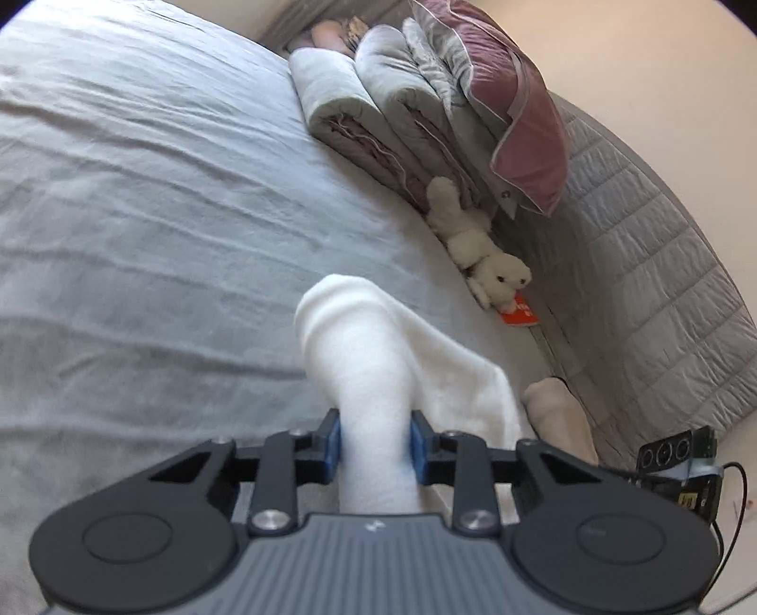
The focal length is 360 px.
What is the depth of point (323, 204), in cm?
46.1
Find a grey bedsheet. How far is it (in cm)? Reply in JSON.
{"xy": [141, 213], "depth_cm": 22.8}
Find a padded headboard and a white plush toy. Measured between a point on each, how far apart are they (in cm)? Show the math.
Padded headboard: pixel (652, 264), depth ~ 74.0 cm
White plush toy: pixel (478, 246), depth ~ 71.4 cm
Offset across the image ~ 54.7 cm
Depth offset = 74.0 - 71.4 = 2.6 cm
Total distance = sqrt(offset across the image**2 + depth offset**2) = sqrt(54.7**2 + 2.6**2) = 54.8 cm
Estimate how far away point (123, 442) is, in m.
0.14
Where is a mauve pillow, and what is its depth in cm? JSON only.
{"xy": [511, 104], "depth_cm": 51.5}
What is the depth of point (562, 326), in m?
0.86
